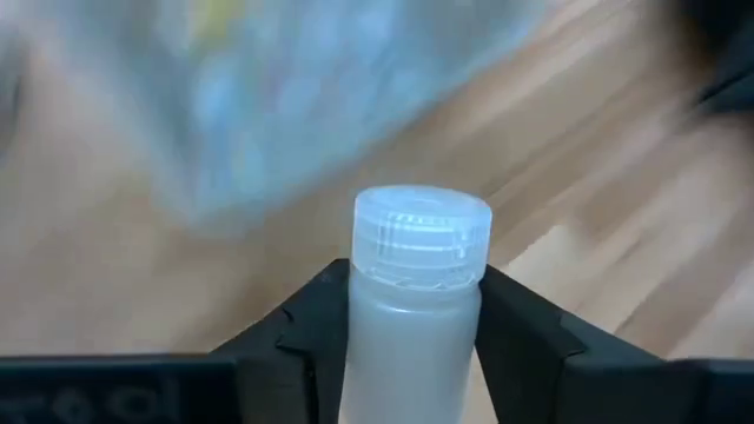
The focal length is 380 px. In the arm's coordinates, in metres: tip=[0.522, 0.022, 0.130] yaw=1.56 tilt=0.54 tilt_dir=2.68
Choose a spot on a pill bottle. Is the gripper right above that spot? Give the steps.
Pill bottle: pixel (418, 296)
Going straight down, the gripper lands at: (415, 282)
Offset right in the picture ≈ -0.008 m
Offset up in the picture ≈ -0.002 m
Picture right, in the arm's axes = (cos(yaw), sin(yaw)) = (cos(1.56), sin(1.56)) = (0.011, 1.000)
Picture up, in the arm's axes = (-sin(yaw), cos(yaw)) = (-1.000, 0.011)
Move = offset right × picture right + offset up × picture up = -0.008 × (0.011, 1.000) + (-0.002) × (-1.000, 0.011) = (0.002, -0.008) m
New position = tip + move = (0.522, 0.022) + (0.002, -0.008) = (0.524, 0.014) m
Distance to move = √(0.002² + (-0.008)²) = 0.008 m
Lined up (within 0.02 m)? 0.008 < 0.02, so yes
